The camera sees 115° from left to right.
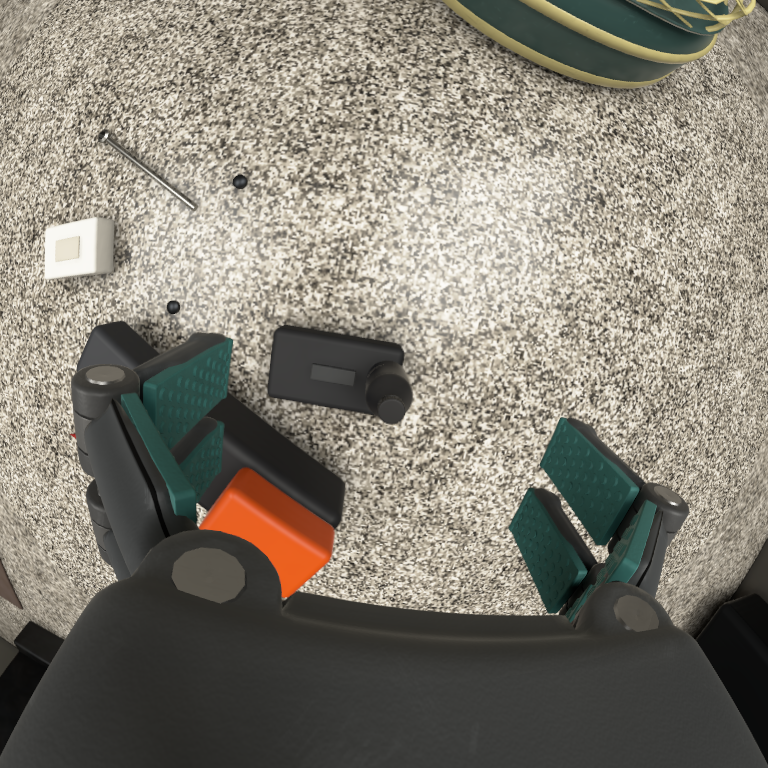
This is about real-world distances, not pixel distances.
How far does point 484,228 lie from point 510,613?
0.77 metres

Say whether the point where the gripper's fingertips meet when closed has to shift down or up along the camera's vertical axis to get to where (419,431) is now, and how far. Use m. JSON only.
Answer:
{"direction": "down", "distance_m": 0.053}

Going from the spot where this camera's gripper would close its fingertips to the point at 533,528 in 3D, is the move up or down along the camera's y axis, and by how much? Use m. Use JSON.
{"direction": "down", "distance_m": 0.030}

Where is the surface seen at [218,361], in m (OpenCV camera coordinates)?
(-0.049, -0.007, 0.106)

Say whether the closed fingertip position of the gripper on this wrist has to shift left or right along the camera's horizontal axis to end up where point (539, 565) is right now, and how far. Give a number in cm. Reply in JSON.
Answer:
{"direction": "right", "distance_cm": 5.1}

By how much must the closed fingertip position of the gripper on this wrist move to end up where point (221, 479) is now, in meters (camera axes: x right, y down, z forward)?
(-0.214, 0.104, 0.336)

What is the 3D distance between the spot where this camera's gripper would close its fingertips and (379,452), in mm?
480

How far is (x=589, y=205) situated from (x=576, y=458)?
0.57 m

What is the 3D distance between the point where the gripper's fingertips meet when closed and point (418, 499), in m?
0.53

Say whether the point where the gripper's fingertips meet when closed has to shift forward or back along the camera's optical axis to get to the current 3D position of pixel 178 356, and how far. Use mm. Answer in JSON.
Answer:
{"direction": "back", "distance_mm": 41}

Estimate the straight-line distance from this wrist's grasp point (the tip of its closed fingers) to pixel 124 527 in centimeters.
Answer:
9.3

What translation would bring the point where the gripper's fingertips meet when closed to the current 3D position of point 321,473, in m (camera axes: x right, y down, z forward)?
(-0.093, 0.111, 0.423)

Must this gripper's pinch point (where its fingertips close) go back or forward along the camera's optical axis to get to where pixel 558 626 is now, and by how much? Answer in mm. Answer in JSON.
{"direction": "back", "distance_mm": 86}

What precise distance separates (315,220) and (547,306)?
36.9 cm

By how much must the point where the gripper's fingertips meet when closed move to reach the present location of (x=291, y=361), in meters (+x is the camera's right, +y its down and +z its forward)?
(-0.125, -0.051, 0.375)

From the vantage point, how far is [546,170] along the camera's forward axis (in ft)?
1.61

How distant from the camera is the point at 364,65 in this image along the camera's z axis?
0.44 m

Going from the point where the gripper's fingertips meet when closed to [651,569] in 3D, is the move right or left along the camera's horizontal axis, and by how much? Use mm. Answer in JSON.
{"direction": "right", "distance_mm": 51}

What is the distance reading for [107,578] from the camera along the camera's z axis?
0.68m

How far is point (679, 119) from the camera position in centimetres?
45.4
